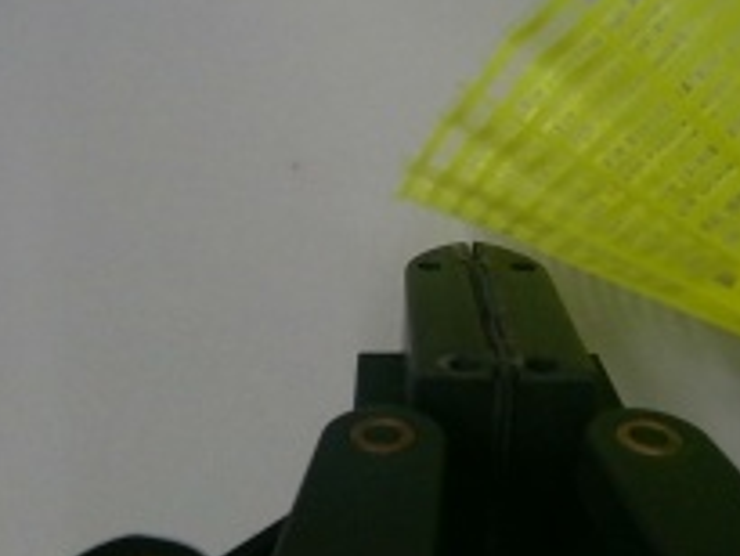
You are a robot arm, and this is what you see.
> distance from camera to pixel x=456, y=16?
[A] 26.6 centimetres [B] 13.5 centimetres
[B]
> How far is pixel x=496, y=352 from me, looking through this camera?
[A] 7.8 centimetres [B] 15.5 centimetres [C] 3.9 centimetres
[A]
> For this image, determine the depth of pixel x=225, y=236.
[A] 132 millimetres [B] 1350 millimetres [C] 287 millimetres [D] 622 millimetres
[A]
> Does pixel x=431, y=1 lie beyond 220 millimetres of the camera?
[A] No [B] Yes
[A]
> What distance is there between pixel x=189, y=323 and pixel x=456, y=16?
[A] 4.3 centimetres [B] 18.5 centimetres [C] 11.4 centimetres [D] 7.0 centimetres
[D]
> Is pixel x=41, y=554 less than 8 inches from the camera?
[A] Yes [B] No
[A]
